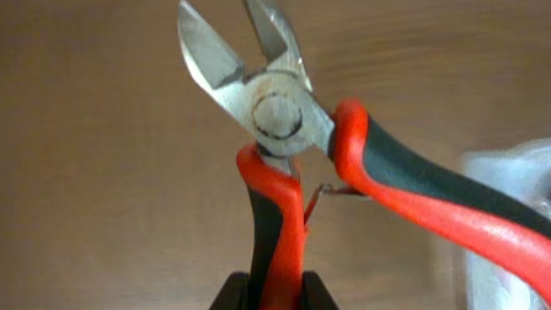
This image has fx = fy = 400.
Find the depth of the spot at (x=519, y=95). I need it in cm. 27.9 cm
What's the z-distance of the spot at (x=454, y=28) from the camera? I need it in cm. 28.2 cm
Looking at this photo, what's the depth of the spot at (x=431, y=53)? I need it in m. 0.286 m
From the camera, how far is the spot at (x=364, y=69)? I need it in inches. 11.5 in
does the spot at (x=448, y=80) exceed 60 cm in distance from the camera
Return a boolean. false
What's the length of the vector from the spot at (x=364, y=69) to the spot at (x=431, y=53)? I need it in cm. 4.8 cm
